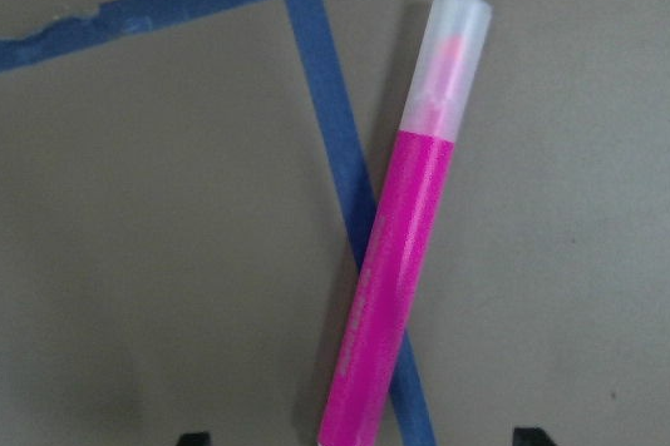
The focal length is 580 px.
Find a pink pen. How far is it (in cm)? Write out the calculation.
Pixel: (457, 28)
Edges: (373, 225), (427, 240)
Size in the image = sqrt((427 - 373)^2 + (240 - 225)^2) = 56 px
True size: about 1.5 cm
Depth = focal length * true size / size in the image = 580 * 1.5 / 56 = 15.5 cm
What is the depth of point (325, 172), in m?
0.163
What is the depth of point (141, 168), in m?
0.159
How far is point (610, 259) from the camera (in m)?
0.172
